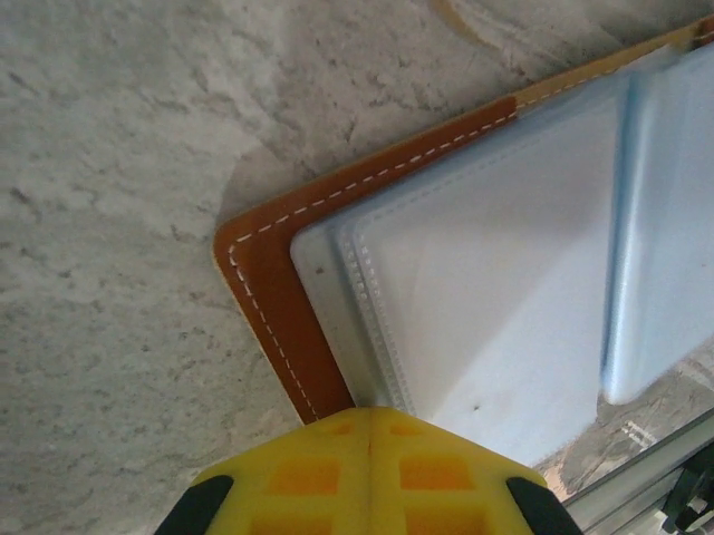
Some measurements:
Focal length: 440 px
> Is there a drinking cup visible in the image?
No, there is no drinking cup visible in the image.
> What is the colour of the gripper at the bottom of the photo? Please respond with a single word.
Yellow
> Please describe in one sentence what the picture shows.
An open card holder with a stitched brown cover and clear plastic sleeves lies on a mottled grey surface, with part of a yellow gripper in the foreground and a metal rail at the lower right.
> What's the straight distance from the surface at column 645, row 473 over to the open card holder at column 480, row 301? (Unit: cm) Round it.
25
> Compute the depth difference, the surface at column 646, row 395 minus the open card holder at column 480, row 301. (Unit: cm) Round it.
11
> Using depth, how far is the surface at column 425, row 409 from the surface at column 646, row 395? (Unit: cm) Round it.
15
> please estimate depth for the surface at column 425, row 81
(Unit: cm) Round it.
7
